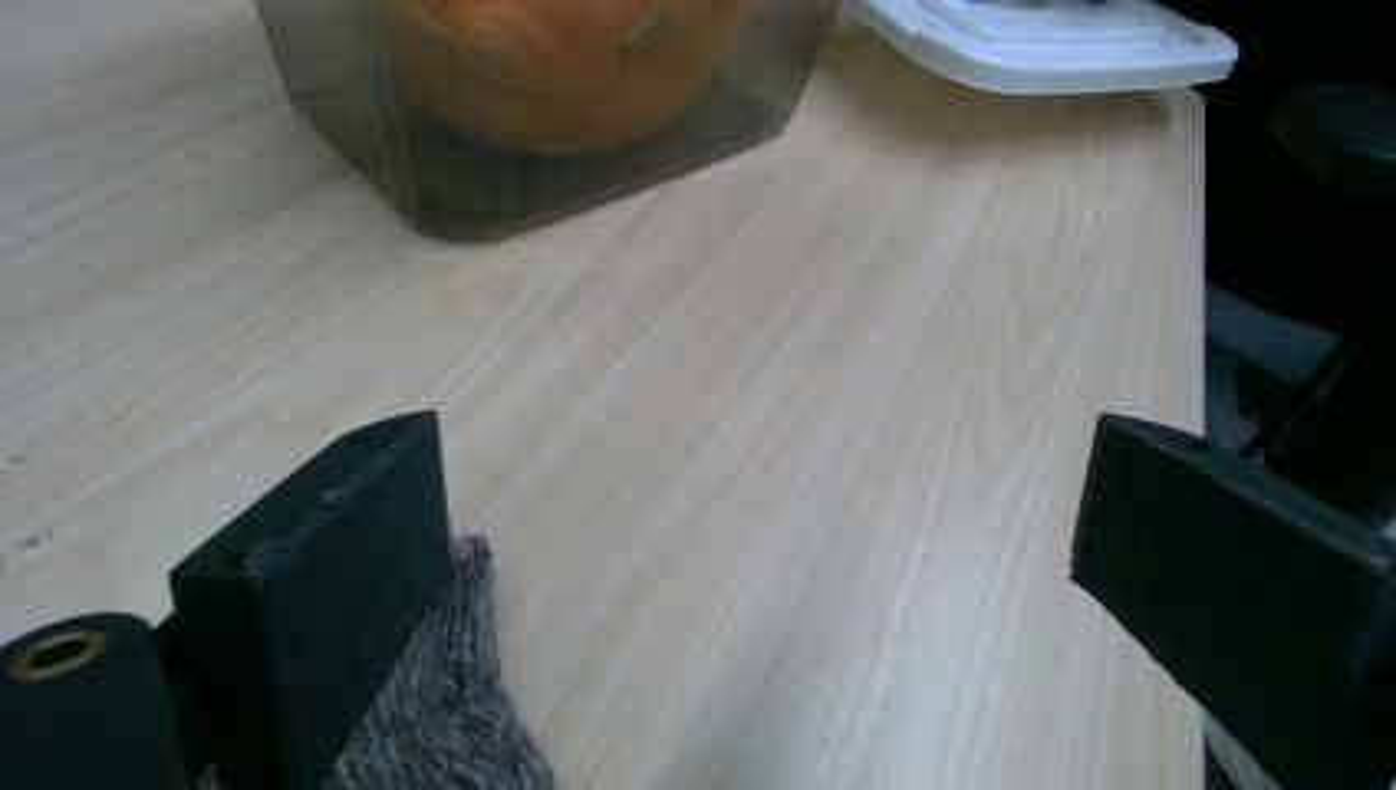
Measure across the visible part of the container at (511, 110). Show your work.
Real size ~ 19.5 cm
Edge pixels: (311, 120), (785, 120)
Size in the image = 785 - 311 = 474 px
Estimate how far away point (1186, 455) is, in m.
0.072
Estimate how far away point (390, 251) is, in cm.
24.1
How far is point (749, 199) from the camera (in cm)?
30.0
